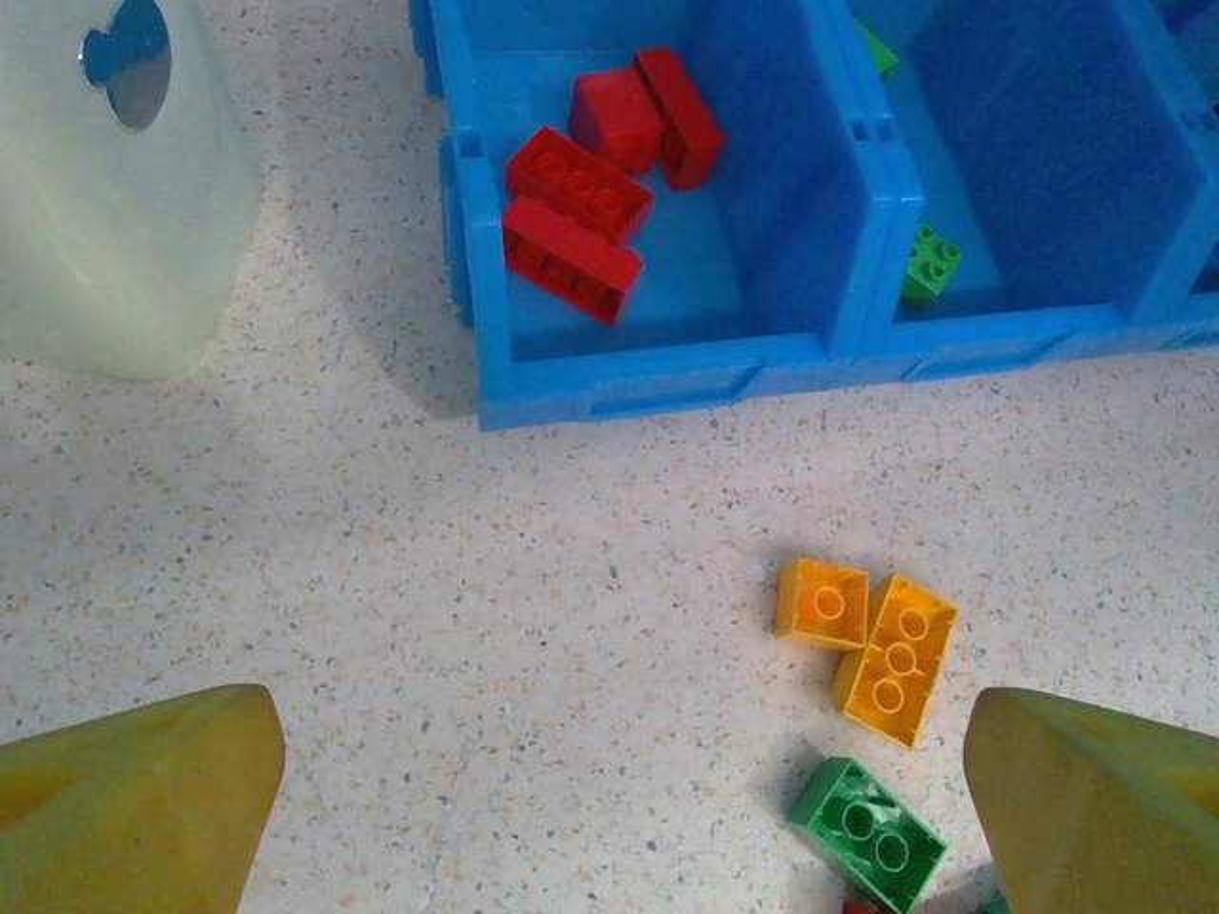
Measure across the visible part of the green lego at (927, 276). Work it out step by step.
True span ~ 3.5 cm
Edges: (917, 305), (941, 239)
Span in pixels = sqrt((941 - 917)**2 + (305 - 239)**2) = 70 px
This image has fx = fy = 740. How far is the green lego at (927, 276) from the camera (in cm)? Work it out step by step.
Depth = focal length * true span / span in pixels = 740 * 3.5 / 70 = 37.0 cm
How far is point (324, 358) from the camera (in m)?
0.323
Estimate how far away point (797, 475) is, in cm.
34.3
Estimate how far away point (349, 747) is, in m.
0.273
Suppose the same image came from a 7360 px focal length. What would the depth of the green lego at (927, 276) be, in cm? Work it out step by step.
Depth = focal length * true span / span in pixels = 7360 * 3.5 / 70 = 368.0 cm
